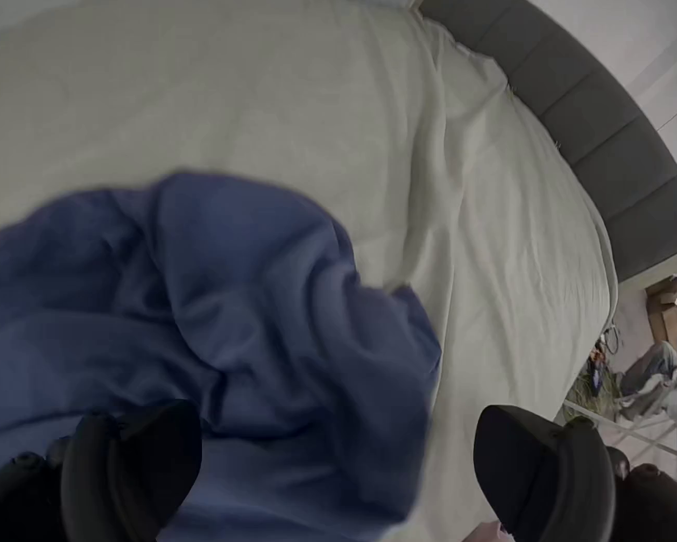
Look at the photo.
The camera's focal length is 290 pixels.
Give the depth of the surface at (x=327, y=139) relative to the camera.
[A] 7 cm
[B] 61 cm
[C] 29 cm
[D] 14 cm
[C] 29 cm

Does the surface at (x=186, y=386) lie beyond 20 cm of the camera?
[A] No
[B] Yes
[A] No

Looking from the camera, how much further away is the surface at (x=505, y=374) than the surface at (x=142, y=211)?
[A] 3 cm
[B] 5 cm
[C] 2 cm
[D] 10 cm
[D] 10 cm

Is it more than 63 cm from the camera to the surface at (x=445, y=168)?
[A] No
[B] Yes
[A] No

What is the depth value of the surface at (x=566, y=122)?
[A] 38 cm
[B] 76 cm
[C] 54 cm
[C] 54 cm

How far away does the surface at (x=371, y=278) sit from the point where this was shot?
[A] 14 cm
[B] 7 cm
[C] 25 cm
[C] 25 cm

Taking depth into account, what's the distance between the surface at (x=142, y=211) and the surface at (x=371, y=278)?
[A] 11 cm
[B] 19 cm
[B] 19 cm

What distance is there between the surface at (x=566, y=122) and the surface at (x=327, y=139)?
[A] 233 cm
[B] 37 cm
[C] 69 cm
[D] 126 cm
[C] 69 cm

